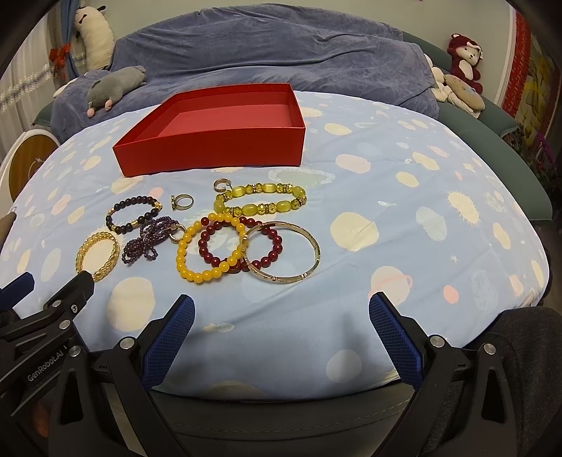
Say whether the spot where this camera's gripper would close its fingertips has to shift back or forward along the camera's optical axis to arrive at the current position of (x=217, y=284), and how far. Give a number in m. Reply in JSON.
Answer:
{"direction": "forward", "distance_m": 0.023}

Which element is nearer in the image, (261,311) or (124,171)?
(261,311)

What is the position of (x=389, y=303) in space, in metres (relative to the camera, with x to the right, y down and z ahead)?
(0.053, 0.033, 0.095)

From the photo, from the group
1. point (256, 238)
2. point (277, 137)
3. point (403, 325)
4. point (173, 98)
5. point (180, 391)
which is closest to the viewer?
point (403, 325)

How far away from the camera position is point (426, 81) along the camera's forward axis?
2.798 feet

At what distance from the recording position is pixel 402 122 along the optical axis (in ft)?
1.30

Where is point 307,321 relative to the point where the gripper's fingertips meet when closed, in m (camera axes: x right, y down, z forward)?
(0.016, 0.020, 0.008)

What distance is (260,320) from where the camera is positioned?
137mm

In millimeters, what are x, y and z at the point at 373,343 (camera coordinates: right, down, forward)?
(62, 73, 127)

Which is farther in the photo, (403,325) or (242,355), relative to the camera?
(242,355)

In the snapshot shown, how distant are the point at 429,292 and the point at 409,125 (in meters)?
0.42

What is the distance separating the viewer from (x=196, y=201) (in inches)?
8.14

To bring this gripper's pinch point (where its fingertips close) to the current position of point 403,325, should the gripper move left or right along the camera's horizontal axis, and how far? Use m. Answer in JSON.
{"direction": "right", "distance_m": 0.051}

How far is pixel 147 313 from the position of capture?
133 millimetres

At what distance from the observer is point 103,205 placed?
20.3 cm

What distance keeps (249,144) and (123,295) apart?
195 mm

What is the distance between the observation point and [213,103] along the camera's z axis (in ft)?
1.22

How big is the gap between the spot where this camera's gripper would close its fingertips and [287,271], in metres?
0.04

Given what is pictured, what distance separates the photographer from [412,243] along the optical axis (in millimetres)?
181

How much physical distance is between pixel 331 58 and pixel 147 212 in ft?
4.42

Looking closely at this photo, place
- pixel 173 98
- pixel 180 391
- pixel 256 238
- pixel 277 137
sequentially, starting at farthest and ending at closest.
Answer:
pixel 173 98
pixel 277 137
pixel 256 238
pixel 180 391

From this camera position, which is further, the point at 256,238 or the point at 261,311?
the point at 256,238

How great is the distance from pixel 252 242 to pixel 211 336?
82 millimetres

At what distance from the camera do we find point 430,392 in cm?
4.0

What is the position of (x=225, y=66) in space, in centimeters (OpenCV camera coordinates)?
(-33.1, -98.7, 95.0)

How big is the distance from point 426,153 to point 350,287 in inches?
12.64
